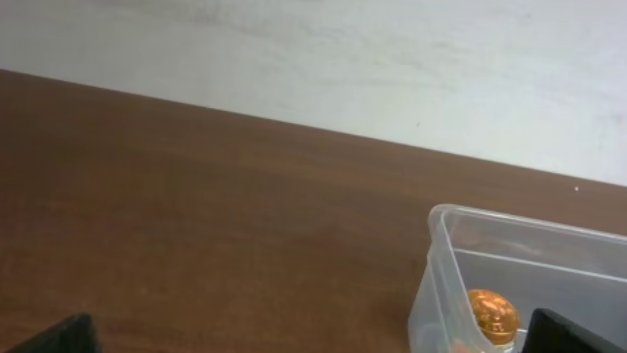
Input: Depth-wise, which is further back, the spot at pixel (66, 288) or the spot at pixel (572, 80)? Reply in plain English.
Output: That would be the spot at pixel (572, 80).
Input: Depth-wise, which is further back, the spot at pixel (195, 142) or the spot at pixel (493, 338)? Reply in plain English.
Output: That would be the spot at pixel (195, 142).
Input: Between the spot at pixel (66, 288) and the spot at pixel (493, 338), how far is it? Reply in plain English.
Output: Around 29.2cm.
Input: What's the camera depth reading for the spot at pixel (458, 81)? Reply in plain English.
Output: Somewhere near 60.4cm.
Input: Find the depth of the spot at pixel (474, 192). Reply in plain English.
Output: Depth: 55.2cm.
